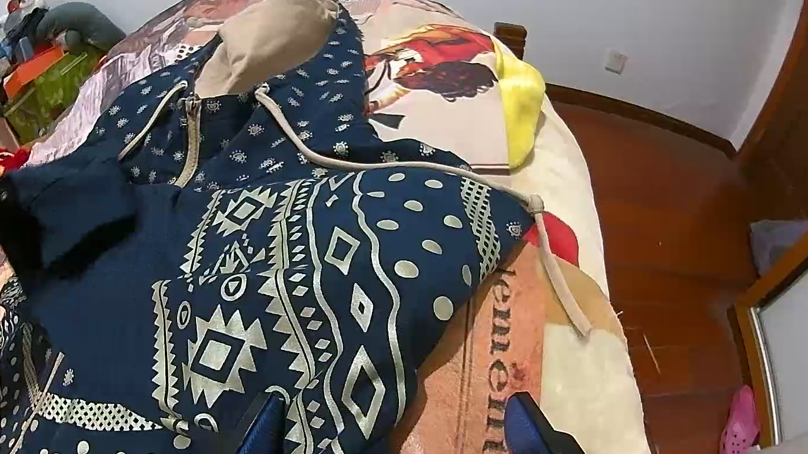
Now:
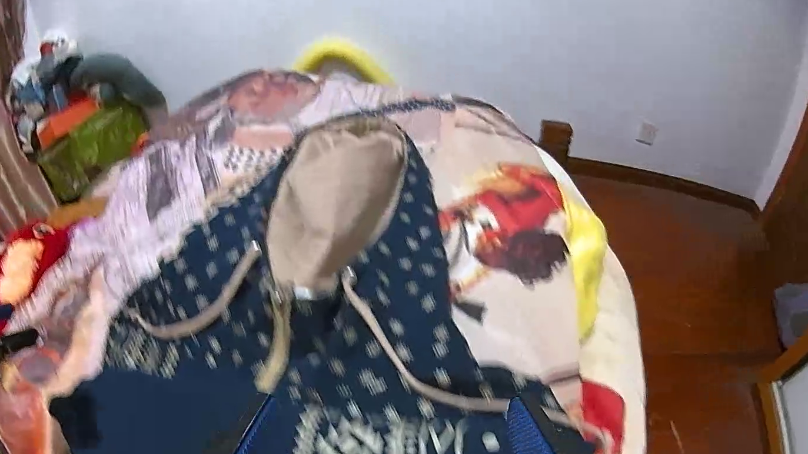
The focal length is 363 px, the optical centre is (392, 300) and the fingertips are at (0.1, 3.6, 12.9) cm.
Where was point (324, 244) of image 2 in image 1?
[241, 63]
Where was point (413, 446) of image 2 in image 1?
[306, 191]
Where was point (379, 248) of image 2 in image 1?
[297, 72]
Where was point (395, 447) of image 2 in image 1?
[289, 196]
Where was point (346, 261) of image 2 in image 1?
[263, 80]
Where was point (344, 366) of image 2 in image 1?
[246, 155]
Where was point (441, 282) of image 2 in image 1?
[354, 89]
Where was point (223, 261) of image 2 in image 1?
[153, 101]
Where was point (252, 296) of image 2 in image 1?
[173, 120]
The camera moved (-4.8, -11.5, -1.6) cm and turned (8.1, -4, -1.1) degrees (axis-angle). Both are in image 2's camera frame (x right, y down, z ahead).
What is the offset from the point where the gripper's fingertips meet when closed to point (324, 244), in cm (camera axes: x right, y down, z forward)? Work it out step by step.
Match in image 1: (241, 63)
Lens distortion: too large to triangulate
Depth by eye ≈ 27.8 cm
Right of the camera ≈ -5.4 cm
Down from the camera ≈ -4.3 cm
From the fingertips = (right, down, depth) − fingertips = (-5.4, -4.3, 27.8) − (0.1, 3.6, 12.9) = (-5.5, -7.9, 14.9) cm
Between the fingers? no
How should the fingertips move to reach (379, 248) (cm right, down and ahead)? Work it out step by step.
Match in image 1: (297, 72)
Lens distortion: too large to triangulate
Depth by eye ≈ 30.9 cm
Right of the camera = (x − centre x) × depth / focal length = (379 − 392) × 30.9 / 363 = -1.1 cm
Down from the camera = (y − centre y) × depth / focal length = (248 − 300) × 30.9 / 363 = -4.4 cm
From the fingertips = (right, down, depth) − fingertips = (-1.1, -4.4, 30.9) − (0.1, 3.6, 12.9) = (-1.2, -8.0, 18.0) cm
Between the fingers? no
